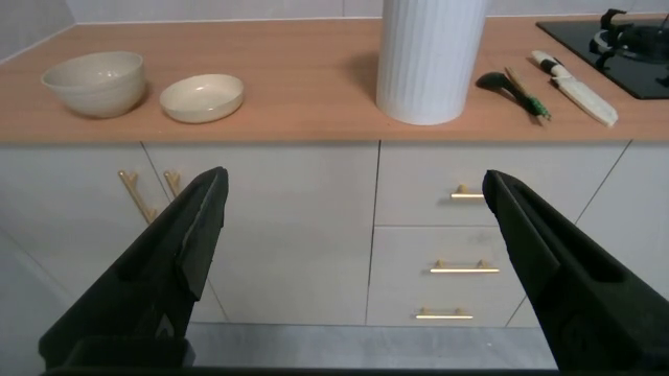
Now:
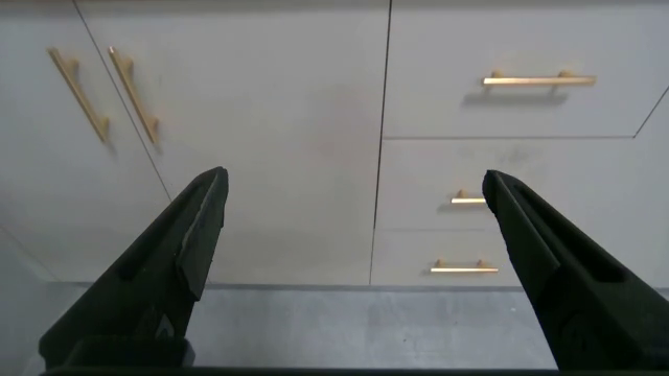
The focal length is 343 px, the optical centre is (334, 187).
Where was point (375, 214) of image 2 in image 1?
[369, 275]
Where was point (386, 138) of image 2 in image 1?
[377, 225]
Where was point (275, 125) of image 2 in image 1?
[289, 217]
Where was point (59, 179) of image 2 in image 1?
[109, 247]
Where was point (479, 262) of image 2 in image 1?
[457, 310]
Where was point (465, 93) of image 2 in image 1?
[439, 197]
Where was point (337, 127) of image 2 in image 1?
[338, 219]
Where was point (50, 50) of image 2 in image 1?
[120, 172]
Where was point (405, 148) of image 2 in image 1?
[392, 233]
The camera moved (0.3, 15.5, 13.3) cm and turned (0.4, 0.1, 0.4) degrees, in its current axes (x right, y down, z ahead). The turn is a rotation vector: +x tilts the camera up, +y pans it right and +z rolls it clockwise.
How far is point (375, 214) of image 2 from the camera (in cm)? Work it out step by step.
Match in image 1: (369, 275)
Lens distortion: small
With the camera's turn undone = (369, 275) rotated by (-0.4, -0.1, -0.4) degrees = (369, 277)
Disparity in y = 277 - 214 = 63 px
Pixels from centre = 277 - 187 = 90 px
Depth = (focal length × move down - pixels from centre × move ahead) / disparity = (343 × 15.5 - 90 × 13.3) / 63 = (5316.5 - 1197) / 63 = 4119.5 / 63 = 65.4 cm
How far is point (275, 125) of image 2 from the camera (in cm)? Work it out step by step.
Match in image 1: (289, 217)
Lens distortion: small
With the camera's turn undone = (289, 217) rotated by (-0.4, -0.1, -0.4) degrees = (289, 220)
Disparity in y = 220 - 125 = 95 px
Pixels from centre = 220 - 187 = 33 px
Depth = (focal length × move down - pixels from centre × move ahead) / disparity = (343 × 15.5 - 33 × 13.3) / 95 = (5316.5 - 438.9) / 95 = 4877.6 / 95 = 51.3 cm
